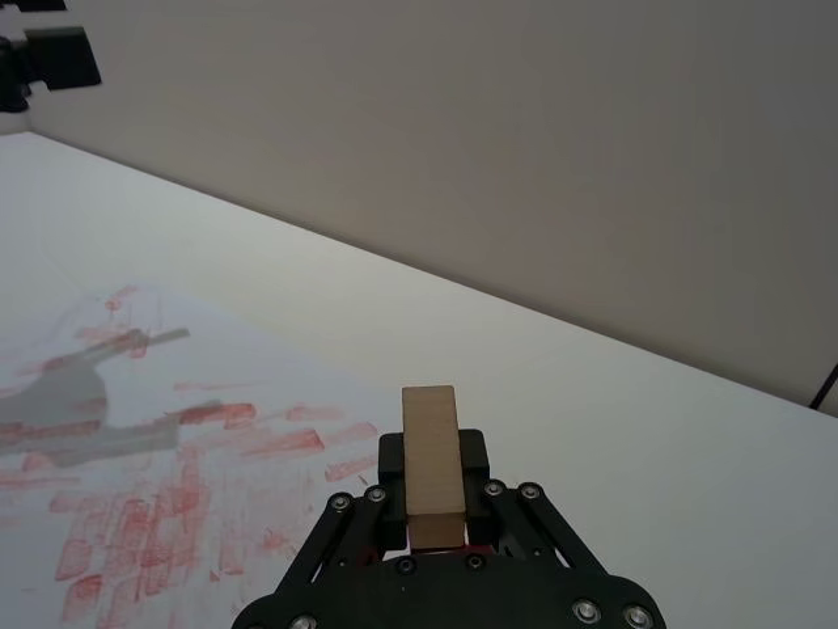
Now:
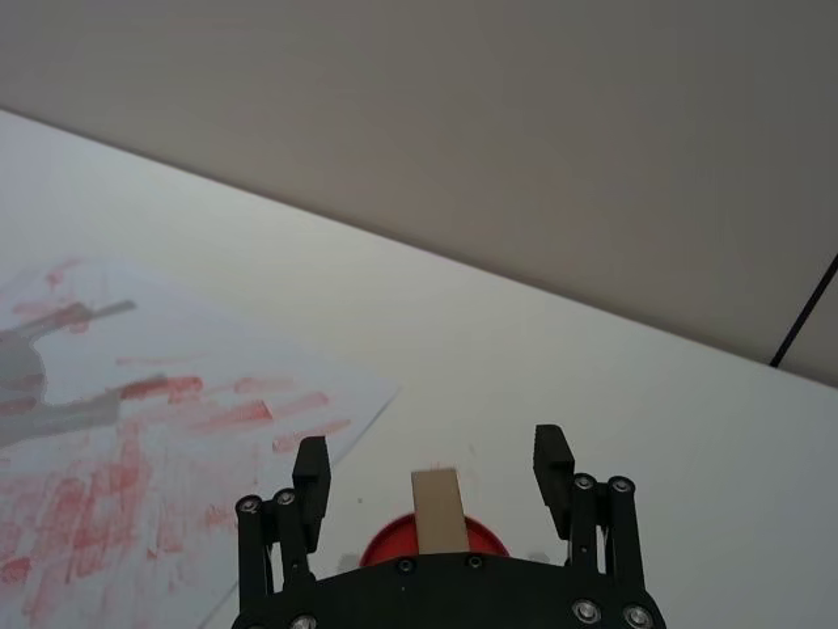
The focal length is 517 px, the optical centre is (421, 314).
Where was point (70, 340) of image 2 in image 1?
[129, 364]
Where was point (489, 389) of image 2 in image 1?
[531, 424]
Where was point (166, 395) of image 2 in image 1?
[222, 420]
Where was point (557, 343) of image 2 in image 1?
[596, 380]
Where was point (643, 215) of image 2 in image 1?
[680, 256]
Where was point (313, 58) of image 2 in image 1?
[361, 101]
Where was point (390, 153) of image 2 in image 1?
[432, 192]
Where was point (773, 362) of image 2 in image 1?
[812, 404]
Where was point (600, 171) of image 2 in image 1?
[638, 213]
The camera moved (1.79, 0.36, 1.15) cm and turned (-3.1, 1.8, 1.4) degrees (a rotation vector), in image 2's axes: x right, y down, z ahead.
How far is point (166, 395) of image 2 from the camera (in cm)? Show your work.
In image 1: (222, 420)
Lens distortion: small
Without the rotation = (222, 420) rotated by (3.1, -1.8, -1.4) degrees = (208, 397)
Parallax in x = 208 - 166 = 42 px
Pixels from centre = 208 - 421 = -213 px
Depth = (focal length × move right - pixels from centre × move ahead) / parallax = (517 × 1.79 - (-213) × 1.15) / 42 = (925.43 - (-244.95)) / 42 = 1170.38 / 42 = 27.9 cm
